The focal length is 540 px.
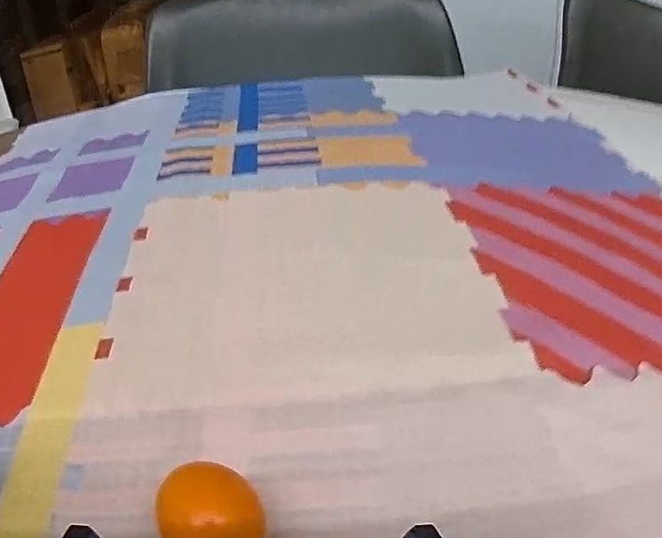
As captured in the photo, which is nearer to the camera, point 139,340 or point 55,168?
point 139,340

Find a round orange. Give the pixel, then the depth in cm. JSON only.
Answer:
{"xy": [211, 519], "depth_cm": 13.4}

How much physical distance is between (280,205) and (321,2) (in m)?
0.39

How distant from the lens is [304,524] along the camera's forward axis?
16.0 centimetres

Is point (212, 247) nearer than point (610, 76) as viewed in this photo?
Yes

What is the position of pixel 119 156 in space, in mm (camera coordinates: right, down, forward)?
(-170, -100, 418)

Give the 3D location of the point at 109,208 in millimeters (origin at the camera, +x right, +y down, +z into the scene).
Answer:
(-147, -46, 342)

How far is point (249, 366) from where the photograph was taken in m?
0.22

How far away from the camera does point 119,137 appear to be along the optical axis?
45.5 cm

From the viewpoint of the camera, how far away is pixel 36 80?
111.9 centimetres

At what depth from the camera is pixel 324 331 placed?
237mm

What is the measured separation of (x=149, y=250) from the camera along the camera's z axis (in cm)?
29.4

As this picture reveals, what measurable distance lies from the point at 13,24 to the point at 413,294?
1.24 metres

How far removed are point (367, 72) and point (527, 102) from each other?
187 millimetres

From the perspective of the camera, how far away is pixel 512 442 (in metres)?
0.19

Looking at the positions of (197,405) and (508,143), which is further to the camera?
(508,143)

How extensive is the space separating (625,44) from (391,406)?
80.0 cm

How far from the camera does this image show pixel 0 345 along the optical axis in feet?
0.76
